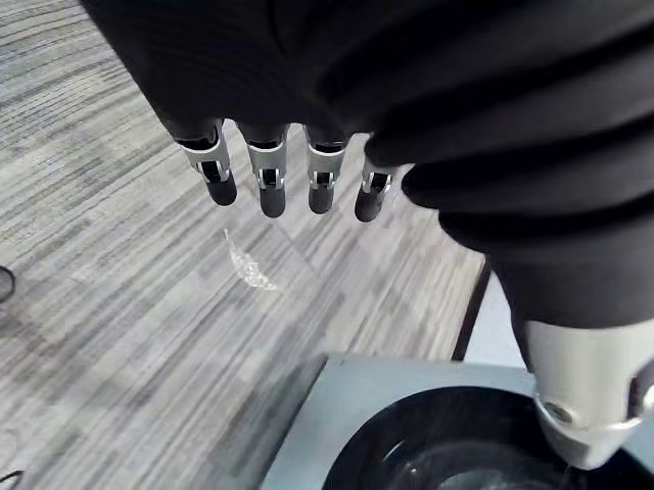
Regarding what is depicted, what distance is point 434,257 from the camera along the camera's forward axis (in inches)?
46.39

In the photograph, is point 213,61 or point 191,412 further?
point 191,412

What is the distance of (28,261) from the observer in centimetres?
45.0

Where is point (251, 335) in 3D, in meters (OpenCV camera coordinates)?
(-0.177, 0.174, 0.667)

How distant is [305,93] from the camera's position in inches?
2.86

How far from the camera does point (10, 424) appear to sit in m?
0.418

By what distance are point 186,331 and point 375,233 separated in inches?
23.68

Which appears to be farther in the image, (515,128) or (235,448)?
(235,448)

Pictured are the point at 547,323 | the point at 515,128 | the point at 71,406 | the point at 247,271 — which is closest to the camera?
the point at 515,128

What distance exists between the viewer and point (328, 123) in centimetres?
8.5

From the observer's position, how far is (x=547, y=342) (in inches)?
6.11

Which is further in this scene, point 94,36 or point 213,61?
point 94,36

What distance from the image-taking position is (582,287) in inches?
4.57

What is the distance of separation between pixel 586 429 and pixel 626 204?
8.11 inches

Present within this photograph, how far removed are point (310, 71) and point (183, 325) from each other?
607 mm

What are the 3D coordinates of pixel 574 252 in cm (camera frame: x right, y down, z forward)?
(5.6, 0.0, 7.2)

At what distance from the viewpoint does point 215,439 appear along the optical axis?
58.9 cm

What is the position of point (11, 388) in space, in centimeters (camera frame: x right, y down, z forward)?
(-44.9, 18.7, 42.5)

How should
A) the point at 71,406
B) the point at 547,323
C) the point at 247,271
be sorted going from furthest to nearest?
the point at 247,271 > the point at 71,406 > the point at 547,323

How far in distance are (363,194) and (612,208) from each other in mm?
107

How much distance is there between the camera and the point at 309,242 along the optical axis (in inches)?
31.53

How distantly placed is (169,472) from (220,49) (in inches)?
26.90

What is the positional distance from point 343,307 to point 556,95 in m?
0.827
